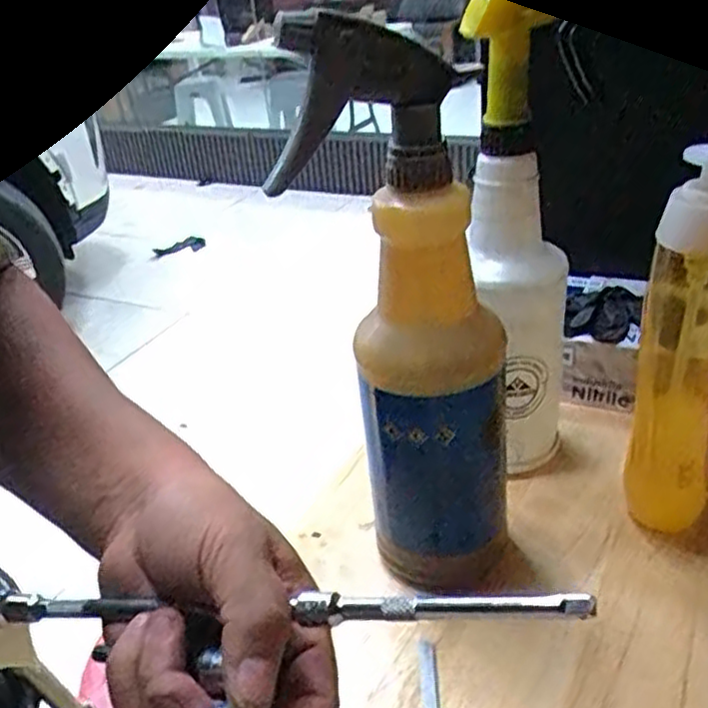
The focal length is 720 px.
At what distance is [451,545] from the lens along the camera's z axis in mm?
439

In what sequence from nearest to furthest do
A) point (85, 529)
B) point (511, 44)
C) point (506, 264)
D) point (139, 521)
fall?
point (139, 521) → point (85, 529) → point (511, 44) → point (506, 264)

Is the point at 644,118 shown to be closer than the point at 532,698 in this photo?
No

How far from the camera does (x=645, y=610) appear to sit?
42.2 centimetres

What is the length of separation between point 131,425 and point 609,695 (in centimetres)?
28.1

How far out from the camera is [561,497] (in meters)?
0.515

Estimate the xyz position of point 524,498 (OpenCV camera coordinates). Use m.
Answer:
(0.123, 0.105, 0.519)

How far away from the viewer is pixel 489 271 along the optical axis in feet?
1.595

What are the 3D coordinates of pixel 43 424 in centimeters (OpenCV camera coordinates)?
(-15.0, 3.4, 35.0)

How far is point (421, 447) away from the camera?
1.303 feet

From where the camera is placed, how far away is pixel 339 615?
0.251 meters

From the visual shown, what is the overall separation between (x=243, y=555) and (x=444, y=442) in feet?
0.545

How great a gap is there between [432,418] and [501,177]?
0.607ft

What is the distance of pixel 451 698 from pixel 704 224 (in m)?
0.293

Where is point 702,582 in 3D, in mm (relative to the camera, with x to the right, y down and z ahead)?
(212, 139, 436)

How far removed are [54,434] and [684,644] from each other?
0.354 metres

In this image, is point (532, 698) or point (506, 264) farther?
point (506, 264)

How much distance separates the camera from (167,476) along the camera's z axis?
31.1 centimetres

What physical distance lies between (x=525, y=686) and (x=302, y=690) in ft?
0.598

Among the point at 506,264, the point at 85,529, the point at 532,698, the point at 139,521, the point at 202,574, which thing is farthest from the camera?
the point at 506,264

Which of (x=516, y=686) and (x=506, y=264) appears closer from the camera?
(x=516, y=686)

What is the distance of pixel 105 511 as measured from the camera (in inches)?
12.68

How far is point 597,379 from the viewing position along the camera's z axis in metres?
0.590
